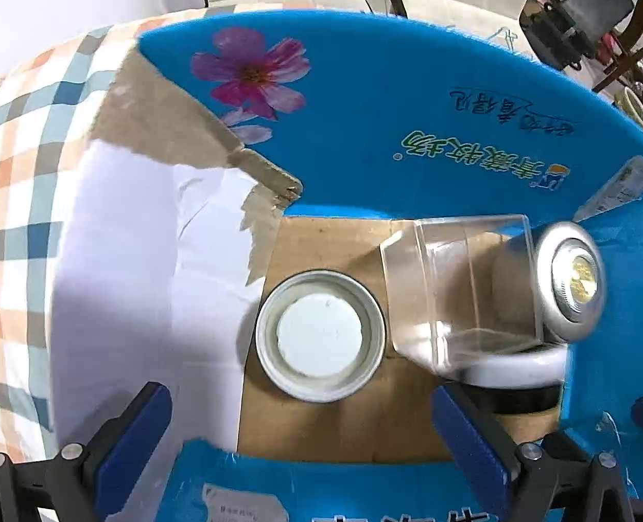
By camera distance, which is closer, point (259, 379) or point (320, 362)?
point (320, 362)

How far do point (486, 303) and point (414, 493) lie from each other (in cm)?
12.8

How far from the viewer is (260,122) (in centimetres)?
13.1

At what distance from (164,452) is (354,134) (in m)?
0.18

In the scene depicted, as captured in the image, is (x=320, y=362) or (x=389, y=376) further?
(x=389, y=376)

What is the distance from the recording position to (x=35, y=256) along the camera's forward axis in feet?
0.59

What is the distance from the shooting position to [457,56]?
0.10 m

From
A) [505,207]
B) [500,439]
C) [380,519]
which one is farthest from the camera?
[505,207]

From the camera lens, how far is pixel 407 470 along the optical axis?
0.528ft

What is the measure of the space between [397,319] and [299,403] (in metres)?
0.08

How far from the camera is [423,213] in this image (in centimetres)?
18.7

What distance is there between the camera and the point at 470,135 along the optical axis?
0.430ft

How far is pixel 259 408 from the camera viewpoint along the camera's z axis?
0.17m

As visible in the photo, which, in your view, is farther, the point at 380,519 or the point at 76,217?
the point at 380,519

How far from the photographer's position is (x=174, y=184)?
0.13m

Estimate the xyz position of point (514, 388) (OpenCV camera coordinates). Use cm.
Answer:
(7.9, 4.9, 10.2)

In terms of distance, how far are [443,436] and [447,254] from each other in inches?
4.74

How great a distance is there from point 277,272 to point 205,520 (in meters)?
0.15

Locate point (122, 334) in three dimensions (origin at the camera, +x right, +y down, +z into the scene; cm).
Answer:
(-7.6, 2.7, 10.1)

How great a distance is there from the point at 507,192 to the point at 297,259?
0.13 m

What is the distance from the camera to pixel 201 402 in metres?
0.15

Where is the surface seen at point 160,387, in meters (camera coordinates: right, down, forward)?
(-0.055, 0.043, 0.091)

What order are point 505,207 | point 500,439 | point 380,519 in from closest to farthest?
1. point 500,439
2. point 380,519
3. point 505,207
